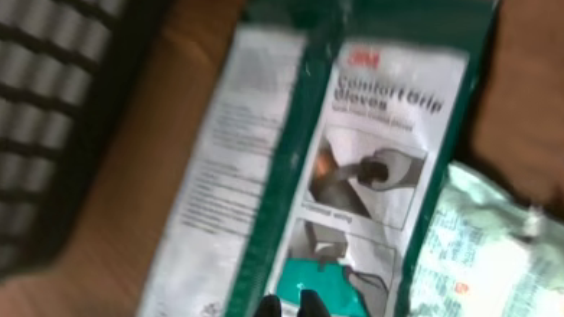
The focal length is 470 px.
how far the spot at <499, 81> from the spot at <131, 16>
(in cm) Reply in plain English.
Answer:
Roughly 26.1 cm.
Looking at this photo, what's the depth of the spot at <127, 219>? (in cm) Reply in plain English.
Answer:
36.0 cm from the camera.
Estimate the distance that separates the spot at <127, 219> and the spot at <69, 231>. (in cm) Reply in plain English.
Answer:
approx 7.0 cm
Is the separation between the spot at <111, 164> and the camera under 20 cm?
Answer:
No.
Let me know the depth of the spot at <131, 16>. (in cm) Reply in plain English.
Answer:
Its depth is about 35.2 cm.
